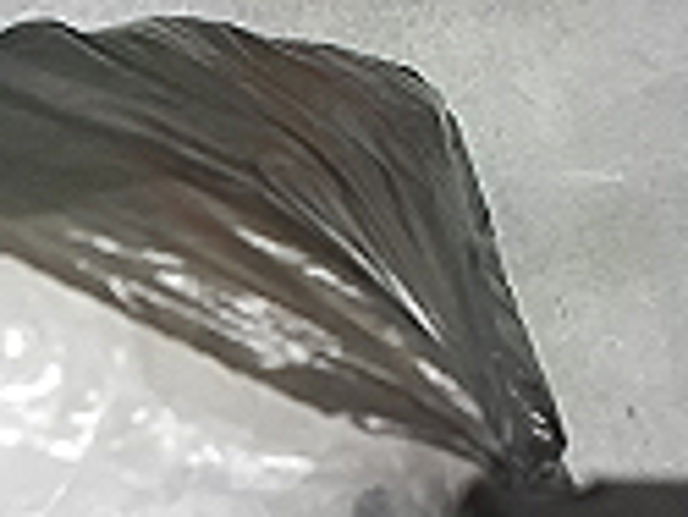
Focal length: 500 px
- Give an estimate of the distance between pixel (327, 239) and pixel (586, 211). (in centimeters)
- 97.2 cm
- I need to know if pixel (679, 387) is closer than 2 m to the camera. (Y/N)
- Y
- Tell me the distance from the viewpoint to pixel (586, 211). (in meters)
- 0.978 m
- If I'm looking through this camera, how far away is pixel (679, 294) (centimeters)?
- 109.0 cm
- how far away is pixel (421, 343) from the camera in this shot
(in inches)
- 4.9 in
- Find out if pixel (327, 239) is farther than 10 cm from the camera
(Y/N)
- Y
